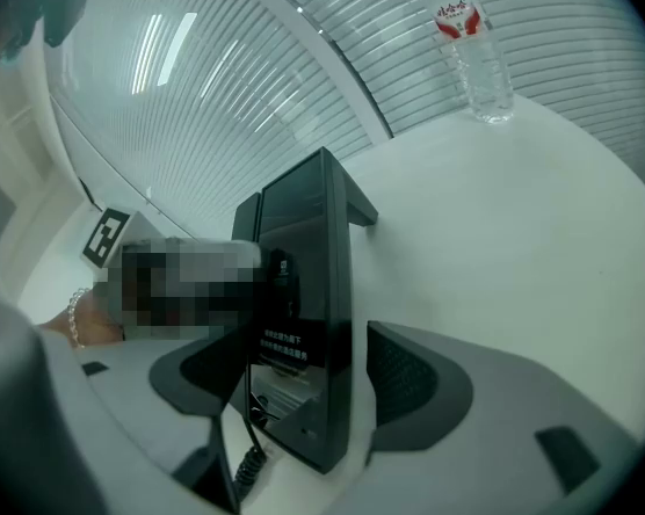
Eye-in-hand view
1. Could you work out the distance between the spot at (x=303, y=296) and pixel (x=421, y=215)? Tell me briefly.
Best guess: 156 millimetres.
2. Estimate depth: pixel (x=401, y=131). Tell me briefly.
It's roughly 265 millimetres from the lens.
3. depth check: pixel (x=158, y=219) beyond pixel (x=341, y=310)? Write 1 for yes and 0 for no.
1
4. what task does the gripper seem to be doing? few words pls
handling a black device on the table
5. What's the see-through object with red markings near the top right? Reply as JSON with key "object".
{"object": "plastic bottle"}
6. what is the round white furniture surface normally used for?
putting things on
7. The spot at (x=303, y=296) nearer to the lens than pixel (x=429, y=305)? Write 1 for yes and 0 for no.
1
